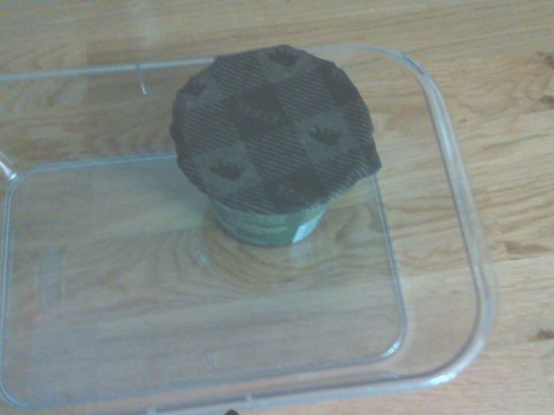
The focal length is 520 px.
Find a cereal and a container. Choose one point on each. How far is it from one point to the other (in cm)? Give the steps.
Cereal: at (273, 130), depth: about 24.9 cm
Container: at (468, 259), depth: about 32.5 cm
Gap in the image plane: about 13.9 cm
Depth gap = 32.5 - 24.9 = 7.6 cm
Distance = sqrt(gap in the image plane^2 + depth gap^2) = sqrt(13.9^2 + 7.6^2) = 15.8 cm
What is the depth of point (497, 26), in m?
0.392
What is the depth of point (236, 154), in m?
0.243
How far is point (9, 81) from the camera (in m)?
0.348
